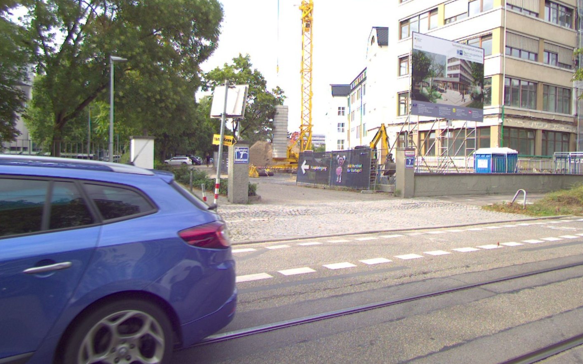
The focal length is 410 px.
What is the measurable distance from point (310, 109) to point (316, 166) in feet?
64.8

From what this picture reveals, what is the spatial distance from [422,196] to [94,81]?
46.2 ft

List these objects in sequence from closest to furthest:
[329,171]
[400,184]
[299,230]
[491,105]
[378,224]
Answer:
[299,230], [378,224], [400,184], [329,171], [491,105]

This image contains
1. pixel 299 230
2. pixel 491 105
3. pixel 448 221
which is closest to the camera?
pixel 299 230

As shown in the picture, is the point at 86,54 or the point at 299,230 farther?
the point at 86,54

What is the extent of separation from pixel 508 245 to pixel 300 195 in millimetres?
8394

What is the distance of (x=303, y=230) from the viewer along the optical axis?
897 cm

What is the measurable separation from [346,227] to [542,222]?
5.60 m

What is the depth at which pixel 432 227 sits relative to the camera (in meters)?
9.88

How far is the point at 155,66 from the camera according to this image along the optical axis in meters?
17.9

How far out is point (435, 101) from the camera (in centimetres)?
1856

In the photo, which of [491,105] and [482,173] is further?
[491,105]

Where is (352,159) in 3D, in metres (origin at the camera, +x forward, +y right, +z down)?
(19.88, 2.97, -1.08)

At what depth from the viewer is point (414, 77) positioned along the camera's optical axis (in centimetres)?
1774

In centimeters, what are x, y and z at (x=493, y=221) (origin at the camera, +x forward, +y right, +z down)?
(1110, 537, 101)

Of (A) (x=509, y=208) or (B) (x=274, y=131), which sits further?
(B) (x=274, y=131)

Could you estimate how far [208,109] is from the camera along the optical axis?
8.79m

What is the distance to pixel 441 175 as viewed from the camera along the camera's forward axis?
59.8 feet

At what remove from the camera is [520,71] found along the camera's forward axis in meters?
36.3

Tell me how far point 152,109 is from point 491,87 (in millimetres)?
29632

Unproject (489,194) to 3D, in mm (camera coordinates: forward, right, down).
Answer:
(18194, 8655, 488)

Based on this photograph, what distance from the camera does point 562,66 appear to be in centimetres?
3969

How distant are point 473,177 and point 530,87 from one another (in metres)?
24.2
